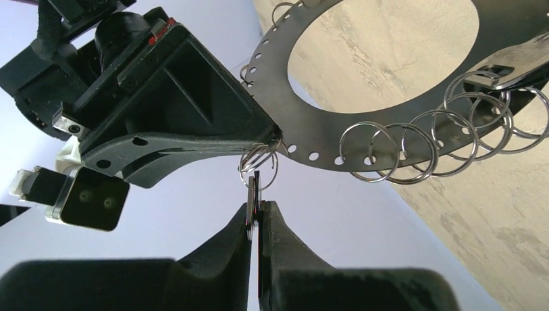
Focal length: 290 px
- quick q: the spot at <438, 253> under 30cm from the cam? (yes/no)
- No
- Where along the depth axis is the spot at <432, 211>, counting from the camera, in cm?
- The depth is 55.9cm.
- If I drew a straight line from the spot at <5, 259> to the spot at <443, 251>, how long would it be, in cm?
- The distance is about 115.6cm.
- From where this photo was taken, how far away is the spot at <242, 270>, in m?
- Estimated at 0.079m.
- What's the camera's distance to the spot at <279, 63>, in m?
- It's roughly 0.161m from the lens.
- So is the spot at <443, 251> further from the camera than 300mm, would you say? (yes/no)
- Yes
